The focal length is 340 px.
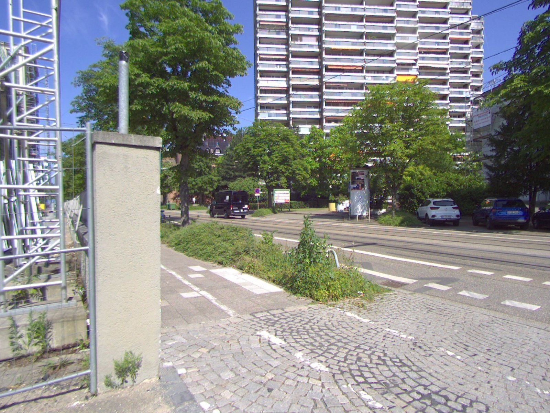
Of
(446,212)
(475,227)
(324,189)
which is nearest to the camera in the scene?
(475,227)

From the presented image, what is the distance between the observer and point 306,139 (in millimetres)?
50628

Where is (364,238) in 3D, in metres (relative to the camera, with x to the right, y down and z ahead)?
(3.43, 1.18, 12.99)

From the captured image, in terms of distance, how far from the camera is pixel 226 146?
211 ft

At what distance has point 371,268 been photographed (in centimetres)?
804

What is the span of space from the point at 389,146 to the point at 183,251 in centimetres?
1687

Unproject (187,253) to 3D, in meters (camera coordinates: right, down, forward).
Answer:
(-2.51, 1.30, 9.65)

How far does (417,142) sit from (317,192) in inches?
1097

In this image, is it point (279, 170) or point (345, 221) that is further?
point (279, 170)

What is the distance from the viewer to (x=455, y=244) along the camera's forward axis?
433 inches

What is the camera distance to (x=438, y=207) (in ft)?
65.3

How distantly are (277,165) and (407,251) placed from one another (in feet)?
92.2

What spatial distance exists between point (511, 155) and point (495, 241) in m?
11.8

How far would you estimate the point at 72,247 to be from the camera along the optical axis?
252 cm

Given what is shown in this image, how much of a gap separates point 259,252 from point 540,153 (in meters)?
19.8

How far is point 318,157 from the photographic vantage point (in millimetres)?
48905

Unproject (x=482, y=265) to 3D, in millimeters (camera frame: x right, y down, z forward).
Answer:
(4862, 1327, 7874)

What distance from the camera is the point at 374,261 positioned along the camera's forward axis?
8.95m

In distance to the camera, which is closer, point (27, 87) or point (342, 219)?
point (27, 87)

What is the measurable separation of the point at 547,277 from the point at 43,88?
29.1 ft

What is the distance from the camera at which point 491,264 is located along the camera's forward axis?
7.96m

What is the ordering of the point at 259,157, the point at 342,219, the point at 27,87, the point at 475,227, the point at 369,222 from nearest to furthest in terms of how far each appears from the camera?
the point at 27,87 < the point at 475,227 < the point at 369,222 < the point at 342,219 < the point at 259,157

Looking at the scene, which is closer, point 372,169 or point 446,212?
point 446,212
